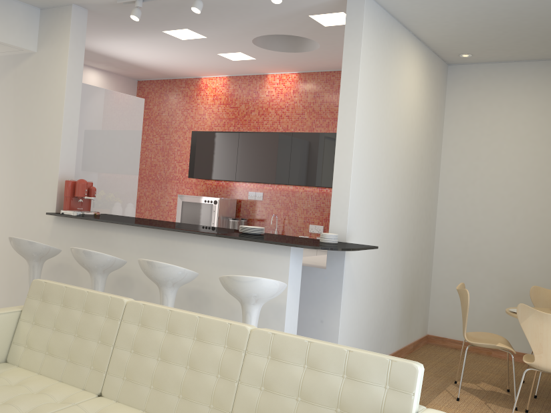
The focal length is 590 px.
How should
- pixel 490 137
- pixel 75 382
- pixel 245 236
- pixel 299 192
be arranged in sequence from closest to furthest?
pixel 75 382, pixel 245 236, pixel 490 137, pixel 299 192

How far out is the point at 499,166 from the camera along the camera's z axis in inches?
256

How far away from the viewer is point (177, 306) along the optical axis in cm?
474

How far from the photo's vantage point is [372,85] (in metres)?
4.91

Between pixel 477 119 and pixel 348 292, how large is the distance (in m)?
2.97

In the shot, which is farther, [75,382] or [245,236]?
[245,236]

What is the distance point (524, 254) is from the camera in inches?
250

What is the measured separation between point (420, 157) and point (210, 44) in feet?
8.73

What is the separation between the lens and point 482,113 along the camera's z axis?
6.60 metres

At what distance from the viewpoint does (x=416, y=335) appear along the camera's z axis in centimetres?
648

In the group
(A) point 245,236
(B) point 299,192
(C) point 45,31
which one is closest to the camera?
(A) point 245,236

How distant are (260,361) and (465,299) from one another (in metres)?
2.80

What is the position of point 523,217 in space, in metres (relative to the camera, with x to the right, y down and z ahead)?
(2.63, 0.12, 6.37)

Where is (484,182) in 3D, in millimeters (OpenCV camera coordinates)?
(2294, -270, 6571)

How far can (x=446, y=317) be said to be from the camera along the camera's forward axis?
6.75 metres

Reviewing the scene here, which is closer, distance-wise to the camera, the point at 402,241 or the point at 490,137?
the point at 402,241

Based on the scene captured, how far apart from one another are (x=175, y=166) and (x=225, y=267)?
4577 millimetres

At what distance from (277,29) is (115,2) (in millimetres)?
1575

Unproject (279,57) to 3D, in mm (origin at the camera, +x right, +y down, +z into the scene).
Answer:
(43, -1789, 7078)

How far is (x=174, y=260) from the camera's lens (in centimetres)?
477

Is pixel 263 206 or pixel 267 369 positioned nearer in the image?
pixel 267 369

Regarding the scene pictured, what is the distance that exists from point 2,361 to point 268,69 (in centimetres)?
538

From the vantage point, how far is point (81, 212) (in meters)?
5.33
